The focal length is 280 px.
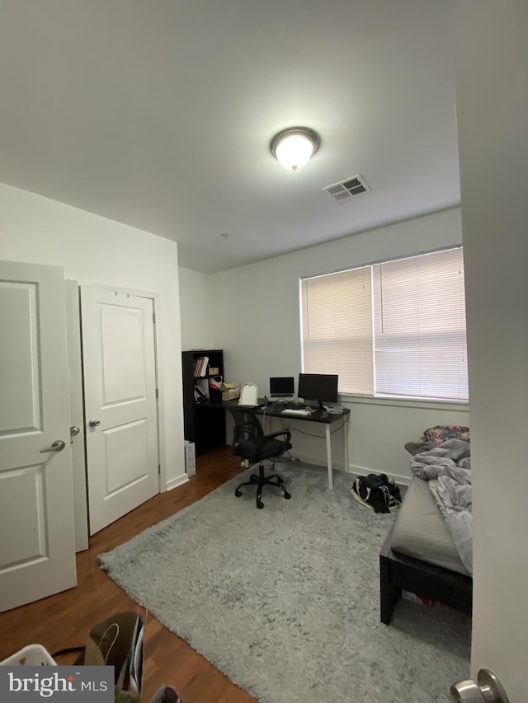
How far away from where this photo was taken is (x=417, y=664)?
1.27m

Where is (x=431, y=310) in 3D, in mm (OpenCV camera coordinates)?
(1682, -415, 2773)

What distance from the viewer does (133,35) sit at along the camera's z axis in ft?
3.52

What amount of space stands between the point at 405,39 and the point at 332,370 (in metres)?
2.75

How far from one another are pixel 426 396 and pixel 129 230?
340 centimetres

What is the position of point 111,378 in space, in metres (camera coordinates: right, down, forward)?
(-1.36, 0.24, 2.47)

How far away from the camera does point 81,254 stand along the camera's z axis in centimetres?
233

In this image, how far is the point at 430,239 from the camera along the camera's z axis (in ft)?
8.93

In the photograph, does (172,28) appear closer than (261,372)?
Yes

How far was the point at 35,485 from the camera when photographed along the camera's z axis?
1.74 m

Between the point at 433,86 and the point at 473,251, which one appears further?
the point at 433,86

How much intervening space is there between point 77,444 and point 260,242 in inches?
106

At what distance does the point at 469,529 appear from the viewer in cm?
132

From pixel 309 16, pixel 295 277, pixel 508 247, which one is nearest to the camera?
pixel 508 247

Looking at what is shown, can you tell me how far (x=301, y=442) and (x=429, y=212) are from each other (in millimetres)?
2921

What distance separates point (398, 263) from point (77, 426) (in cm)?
337

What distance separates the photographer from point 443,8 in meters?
1.01

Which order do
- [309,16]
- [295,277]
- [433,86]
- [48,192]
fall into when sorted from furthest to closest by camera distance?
[295,277] → [48,192] → [433,86] → [309,16]

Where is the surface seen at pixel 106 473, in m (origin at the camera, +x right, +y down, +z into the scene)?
(-1.37, 1.06, 2.40)

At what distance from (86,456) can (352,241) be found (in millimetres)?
3390

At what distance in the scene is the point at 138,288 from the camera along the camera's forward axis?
2.75m

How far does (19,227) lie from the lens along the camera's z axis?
199 cm

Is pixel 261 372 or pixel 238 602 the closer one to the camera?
pixel 238 602
